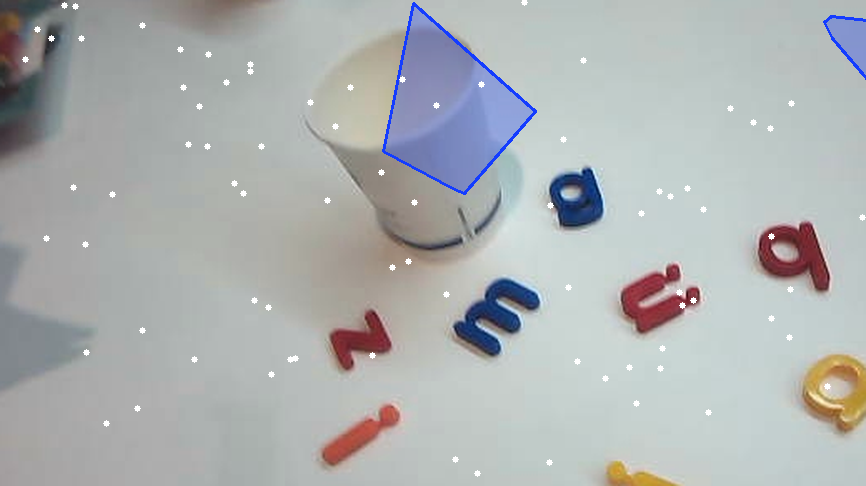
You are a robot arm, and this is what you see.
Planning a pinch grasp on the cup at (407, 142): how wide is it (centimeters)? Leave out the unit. 6.2
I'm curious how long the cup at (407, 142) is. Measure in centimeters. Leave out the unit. 9.3
